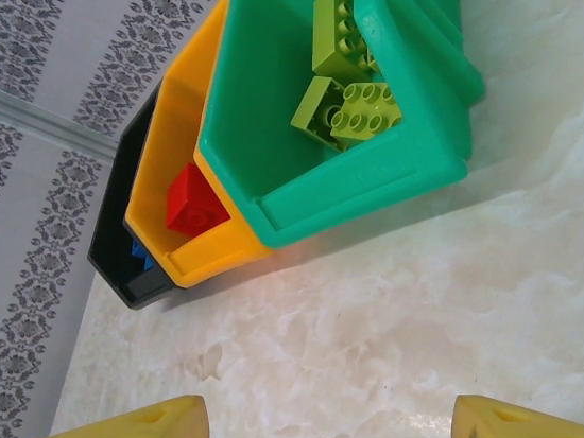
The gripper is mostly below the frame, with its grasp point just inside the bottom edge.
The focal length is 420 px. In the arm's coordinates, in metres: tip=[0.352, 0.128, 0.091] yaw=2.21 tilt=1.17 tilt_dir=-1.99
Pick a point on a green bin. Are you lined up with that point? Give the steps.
Green bin: at (349, 191)
Where the gripper would land if it went straight down: (509, 435)
Error right in the image ~ -0.030 m
Error up in the image ~ 0.100 m
Image right, in the arm's axes = (cos(yaw), sin(yaw)) = (cos(2.21), sin(2.21)) = (-0.597, 0.803)
Image up, in the arm's axes = (-sin(yaw), cos(yaw)) = (-0.803, -0.597)
Move = error right * image right + error up * image up = -0.030 * (-0.597, 0.803) + 0.100 * (-0.803, -0.597) = (-0.062, -0.084) m
Goal = tip + move = (0.352, 0.128) + (-0.062, -0.084) = (0.290, 0.044) m
Distance to move = sqrt((-0.062)**2 + (-0.084)**2) = 0.104 m
Lined up (within 0.02 m)? 0.104 >= 0.02, so no
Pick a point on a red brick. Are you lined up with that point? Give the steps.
Red brick: at (195, 202)
Where the gripper would land if it went straight down: (509, 435)
Error right in the image ~ -0.157 m
Error up in the image ~ 0.153 m
Image right, in the arm's axes = (cos(yaw), sin(yaw)) = (cos(2.21), sin(2.21)) = (-0.597, 0.803)
Image up, in the arm's axes = (-sin(yaw), cos(yaw)) = (-0.803, -0.597)
Move = error right * image right + error up * image up = -0.157 * (-0.597, 0.803) + 0.153 * (-0.803, -0.597) = (-0.029, -0.217) m
Goal = tip + move = (0.352, 0.128) + (-0.029, -0.217) = (0.323, -0.089) m
Distance to move = sqrt((-0.029)**2 + (-0.217)**2) = 0.219 m
Lined up (within 0.02 m)? 0.219 >= 0.02, so no
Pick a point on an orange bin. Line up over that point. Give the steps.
Orange bin: at (164, 159)
Where the gripper would land if it went straight down: (509, 435)
Error right in the image ~ -0.199 m
Error up in the image ~ 0.209 m
Image right, in the arm's axes = (cos(yaw), sin(yaw)) = (cos(2.21), sin(2.21)) = (-0.597, 0.803)
Image up, in the arm's axes = (-sin(yaw), cos(yaw)) = (-0.803, -0.597)
Move = error right * image right + error up * image up = -0.199 * (-0.597, 0.803) + 0.209 * (-0.803, -0.597) = (-0.049, -0.285) m
Goal = tip + move = (0.352, 0.128) + (-0.049, -0.285) = (0.303, -0.157) m
Distance to move = sqrt((-0.049)**2 + (-0.285)**2) = 0.289 m
Lined up before moving (within 0.02 m)? 0.289 >= 0.02, so no
